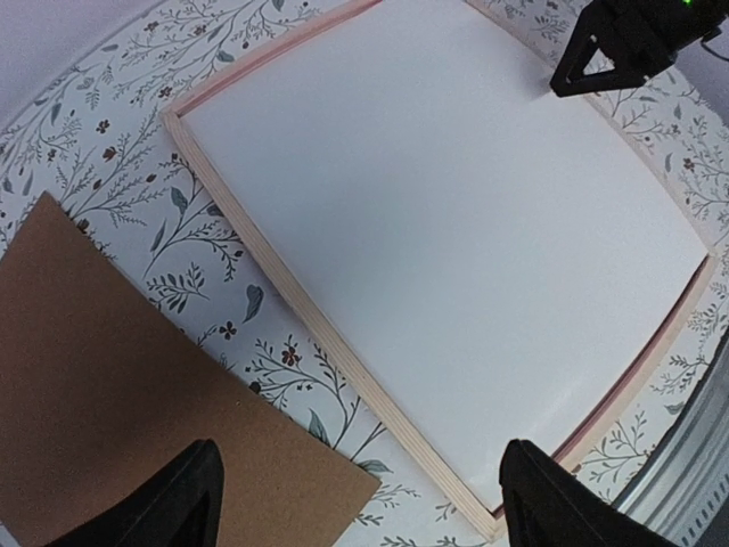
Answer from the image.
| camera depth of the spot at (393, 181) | 11.6 inches |
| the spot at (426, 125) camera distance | 12.2 inches |
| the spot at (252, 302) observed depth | 10.7 inches |
